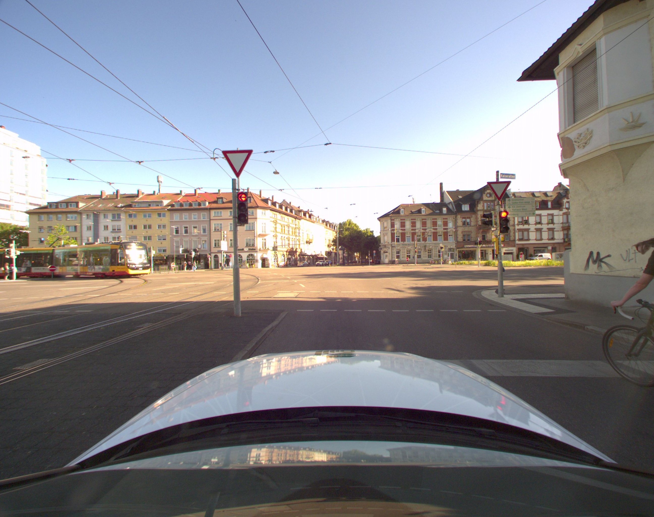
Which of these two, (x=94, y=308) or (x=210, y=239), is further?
(x=210, y=239)

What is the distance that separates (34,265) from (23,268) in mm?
1191

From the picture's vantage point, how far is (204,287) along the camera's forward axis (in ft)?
43.4

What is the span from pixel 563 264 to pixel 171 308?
12269 mm

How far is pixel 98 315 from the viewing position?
6534 millimetres

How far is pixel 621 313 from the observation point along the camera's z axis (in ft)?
9.52

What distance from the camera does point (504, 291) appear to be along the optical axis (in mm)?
10009

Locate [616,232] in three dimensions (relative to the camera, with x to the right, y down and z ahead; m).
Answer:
(7.36, -0.62, 6.32)

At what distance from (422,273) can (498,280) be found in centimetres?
651

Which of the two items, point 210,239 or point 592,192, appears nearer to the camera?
point 592,192

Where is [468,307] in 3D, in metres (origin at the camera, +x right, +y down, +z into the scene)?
(4.08, 1.49, 7.31)

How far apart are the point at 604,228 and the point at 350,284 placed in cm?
968

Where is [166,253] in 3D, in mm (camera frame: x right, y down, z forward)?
(-39473, -945, 58416)

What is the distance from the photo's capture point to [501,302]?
317 inches

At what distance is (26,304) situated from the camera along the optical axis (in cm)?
905

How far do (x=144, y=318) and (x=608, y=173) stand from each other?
12.5 m

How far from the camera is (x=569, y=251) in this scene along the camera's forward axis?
7.60 meters

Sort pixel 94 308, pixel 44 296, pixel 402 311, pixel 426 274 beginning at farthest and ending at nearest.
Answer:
pixel 426 274 > pixel 44 296 > pixel 94 308 > pixel 402 311

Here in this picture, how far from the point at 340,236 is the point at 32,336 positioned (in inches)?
2528

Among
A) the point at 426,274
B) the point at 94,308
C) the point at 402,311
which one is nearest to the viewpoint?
the point at 402,311

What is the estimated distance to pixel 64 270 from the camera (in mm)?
25734

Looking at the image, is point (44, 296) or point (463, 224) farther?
point (463, 224)

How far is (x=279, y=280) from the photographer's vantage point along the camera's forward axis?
16.5m
